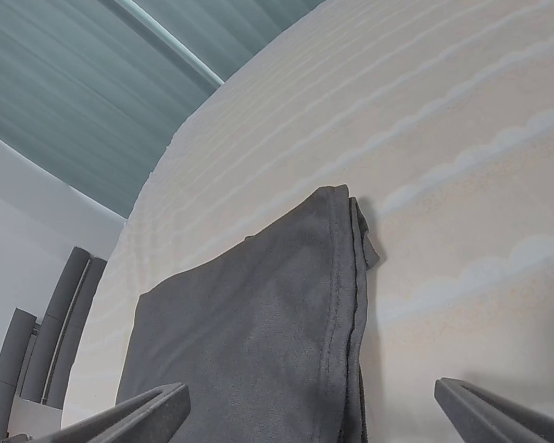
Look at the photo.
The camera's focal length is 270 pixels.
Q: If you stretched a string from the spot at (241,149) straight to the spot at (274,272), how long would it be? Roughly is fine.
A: 32 centimeters.
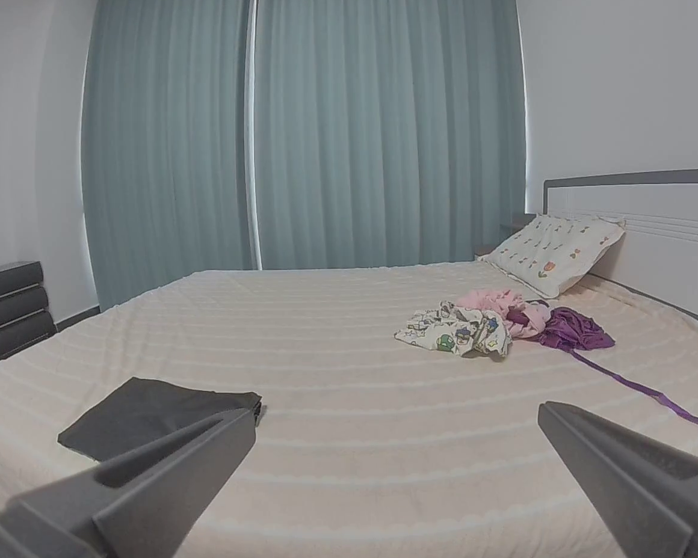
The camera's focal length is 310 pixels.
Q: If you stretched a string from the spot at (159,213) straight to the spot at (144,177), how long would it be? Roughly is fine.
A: 30 centimeters.
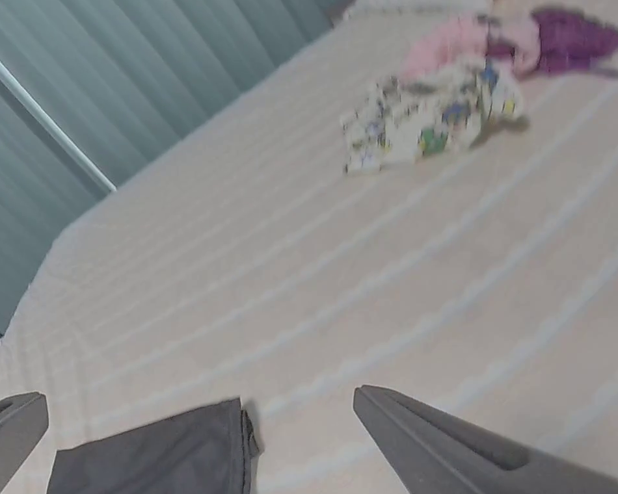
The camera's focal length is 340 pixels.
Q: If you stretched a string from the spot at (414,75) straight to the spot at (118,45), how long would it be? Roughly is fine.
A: 138 centimeters.
